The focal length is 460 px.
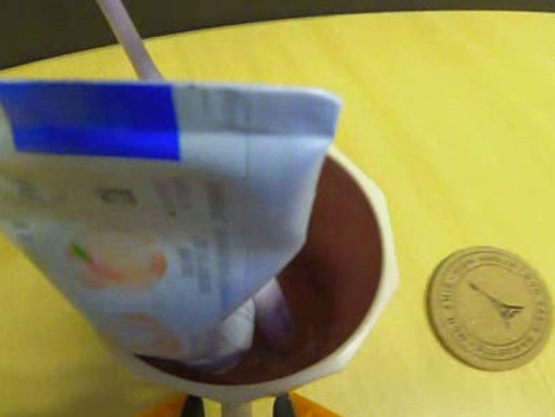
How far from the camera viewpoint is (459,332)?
0.241m

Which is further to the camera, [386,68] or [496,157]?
[386,68]

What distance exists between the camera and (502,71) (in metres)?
0.402

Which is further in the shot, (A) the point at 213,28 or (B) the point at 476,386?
(A) the point at 213,28

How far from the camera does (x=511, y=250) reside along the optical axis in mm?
277

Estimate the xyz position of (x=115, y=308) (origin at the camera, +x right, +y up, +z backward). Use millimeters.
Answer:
(-26, -19, -69)

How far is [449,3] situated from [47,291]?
0.510 m

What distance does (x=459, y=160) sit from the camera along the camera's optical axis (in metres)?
0.324

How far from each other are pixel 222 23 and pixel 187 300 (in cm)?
38.5

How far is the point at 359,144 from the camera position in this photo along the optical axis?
32.6cm

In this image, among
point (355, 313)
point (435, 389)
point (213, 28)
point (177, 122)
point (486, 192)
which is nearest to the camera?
point (177, 122)

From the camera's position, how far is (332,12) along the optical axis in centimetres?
41.7

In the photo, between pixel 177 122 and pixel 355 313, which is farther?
pixel 355 313

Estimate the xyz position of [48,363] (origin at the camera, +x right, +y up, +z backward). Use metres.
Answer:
(-0.124, -0.099, -0.213)

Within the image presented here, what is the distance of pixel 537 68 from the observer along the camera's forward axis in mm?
414

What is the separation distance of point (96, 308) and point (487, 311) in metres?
0.246

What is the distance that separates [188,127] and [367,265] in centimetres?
7.0

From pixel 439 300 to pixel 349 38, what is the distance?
29.4 centimetres

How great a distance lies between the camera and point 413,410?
216 mm

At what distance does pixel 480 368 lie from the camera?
9.02 inches

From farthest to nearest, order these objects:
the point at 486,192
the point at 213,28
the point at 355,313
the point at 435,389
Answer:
1. the point at 213,28
2. the point at 486,192
3. the point at 435,389
4. the point at 355,313

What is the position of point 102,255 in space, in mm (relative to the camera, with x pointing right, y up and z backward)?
(-25, -8, -61)

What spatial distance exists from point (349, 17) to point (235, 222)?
0.440 metres
